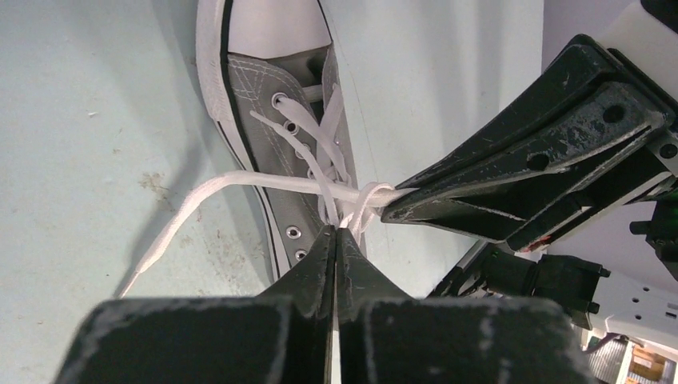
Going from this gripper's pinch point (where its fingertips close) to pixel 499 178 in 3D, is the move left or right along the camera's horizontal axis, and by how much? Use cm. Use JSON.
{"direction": "right", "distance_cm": 7.9}

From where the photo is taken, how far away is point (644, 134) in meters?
0.138

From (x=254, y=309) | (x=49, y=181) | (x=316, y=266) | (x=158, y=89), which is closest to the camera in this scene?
(x=254, y=309)

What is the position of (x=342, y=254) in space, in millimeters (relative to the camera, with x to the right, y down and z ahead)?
(0, 20, 110)

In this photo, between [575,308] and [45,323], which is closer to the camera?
[45,323]

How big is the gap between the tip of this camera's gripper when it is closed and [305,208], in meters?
0.058

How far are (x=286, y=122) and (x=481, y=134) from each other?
0.342ft

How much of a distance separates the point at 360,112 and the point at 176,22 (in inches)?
6.02

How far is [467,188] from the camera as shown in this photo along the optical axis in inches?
6.78

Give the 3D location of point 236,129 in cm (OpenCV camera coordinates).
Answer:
(-5.9, -3.5, 19.1)

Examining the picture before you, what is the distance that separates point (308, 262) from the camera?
102 millimetres

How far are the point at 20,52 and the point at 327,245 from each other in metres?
0.154

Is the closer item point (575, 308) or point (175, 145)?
point (175, 145)

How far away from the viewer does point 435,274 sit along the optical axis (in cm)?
43.6

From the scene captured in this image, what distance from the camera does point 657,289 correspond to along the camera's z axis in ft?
1.248

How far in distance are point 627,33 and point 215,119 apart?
20.7 cm

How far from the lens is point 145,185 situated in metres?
0.186

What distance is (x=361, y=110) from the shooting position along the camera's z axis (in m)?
0.292

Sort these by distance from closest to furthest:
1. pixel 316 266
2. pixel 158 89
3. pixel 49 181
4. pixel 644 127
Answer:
pixel 316 266 < pixel 644 127 < pixel 49 181 < pixel 158 89

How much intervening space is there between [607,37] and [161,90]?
224 millimetres

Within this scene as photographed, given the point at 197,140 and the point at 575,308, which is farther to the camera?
the point at 575,308

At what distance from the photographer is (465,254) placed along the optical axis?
49.0 cm

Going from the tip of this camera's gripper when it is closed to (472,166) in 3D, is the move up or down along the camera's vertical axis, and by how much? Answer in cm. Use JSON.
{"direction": "up", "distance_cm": 3.1}

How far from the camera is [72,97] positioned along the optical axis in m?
0.158

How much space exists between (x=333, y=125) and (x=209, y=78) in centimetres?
7.1

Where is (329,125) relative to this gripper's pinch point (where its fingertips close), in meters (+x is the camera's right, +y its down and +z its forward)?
(-0.005, -0.057, 0.049)

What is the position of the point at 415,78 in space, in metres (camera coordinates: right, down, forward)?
(0.072, -0.111, 0.335)
